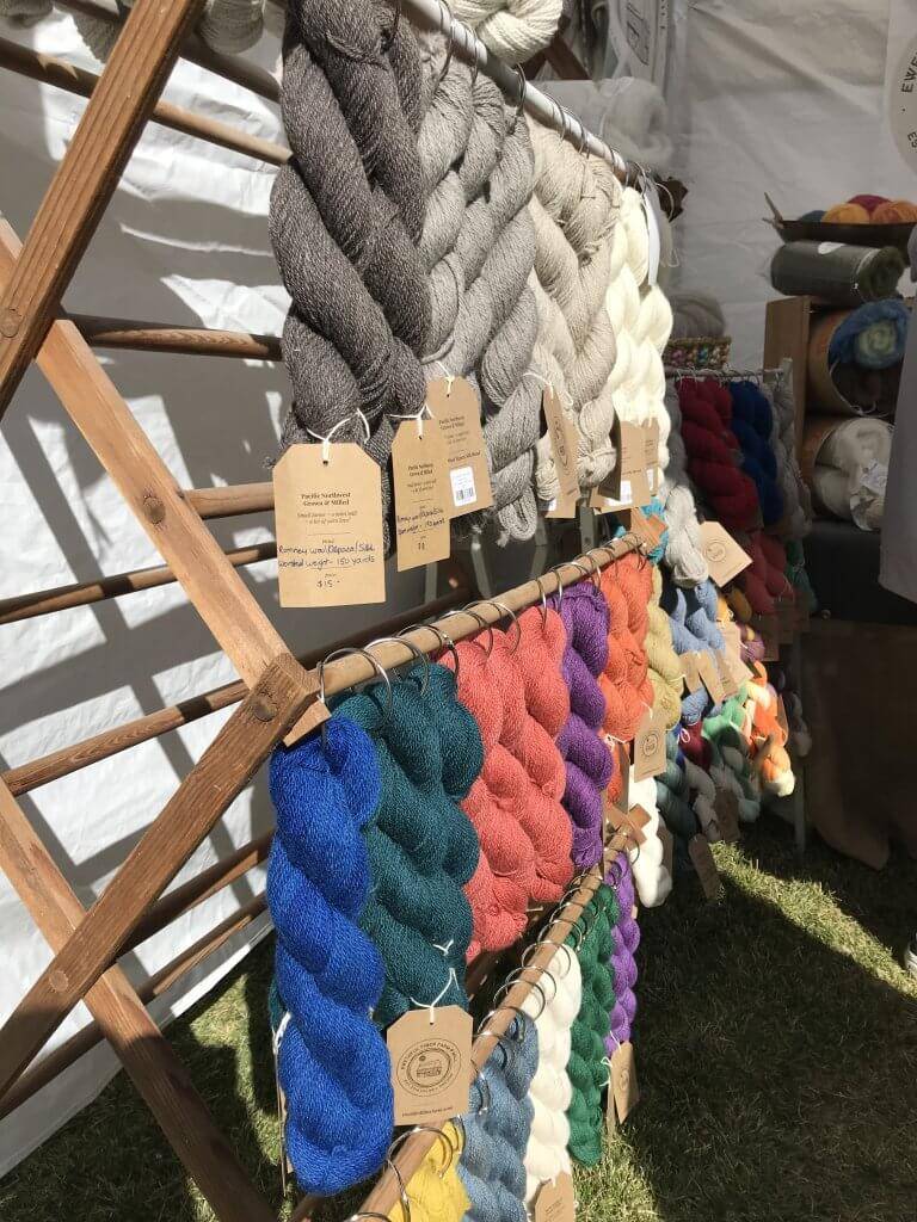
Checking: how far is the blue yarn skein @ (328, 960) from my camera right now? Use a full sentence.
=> In camera coordinates, the blue yarn skein @ (328, 960) has a depth of 83.0 cm.
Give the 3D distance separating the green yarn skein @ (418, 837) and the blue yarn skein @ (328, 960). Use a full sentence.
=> Going straight from the green yarn skein @ (418, 837) to the blue yarn skein @ (328, 960) covers 11.0 cm.
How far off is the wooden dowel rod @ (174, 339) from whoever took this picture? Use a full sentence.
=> In camera coordinates, the wooden dowel rod @ (174, 339) has a depth of 95.3 cm.
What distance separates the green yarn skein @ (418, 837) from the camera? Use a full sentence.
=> The green yarn skein @ (418, 837) has a depth from the camera of 89.8 cm.
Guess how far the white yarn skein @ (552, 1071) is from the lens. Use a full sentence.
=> The white yarn skein @ (552, 1071) has a depth from the camera of 119.8 cm.
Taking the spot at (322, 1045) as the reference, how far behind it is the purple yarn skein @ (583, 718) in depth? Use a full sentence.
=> Relative to the spot at (322, 1045), the purple yarn skein @ (583, 718) is further back by 33.6 cm.
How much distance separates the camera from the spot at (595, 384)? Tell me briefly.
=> The depth at the spot at (595, 384) is 122.6 cm.
